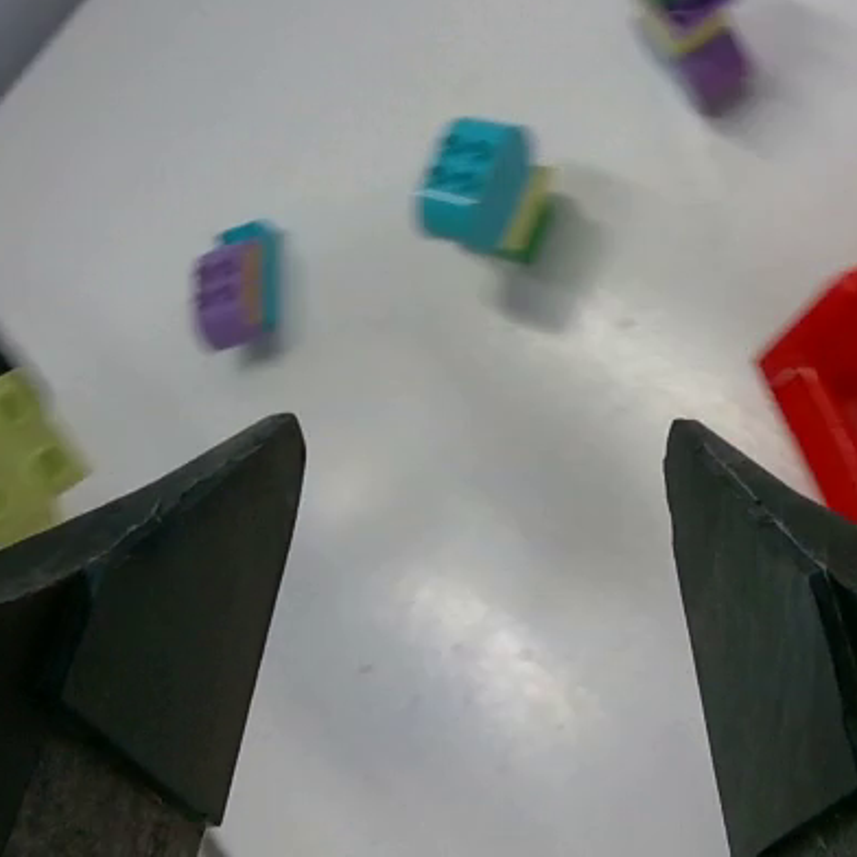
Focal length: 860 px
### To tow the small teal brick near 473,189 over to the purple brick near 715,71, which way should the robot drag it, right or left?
right

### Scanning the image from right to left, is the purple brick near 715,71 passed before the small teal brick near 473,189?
yes

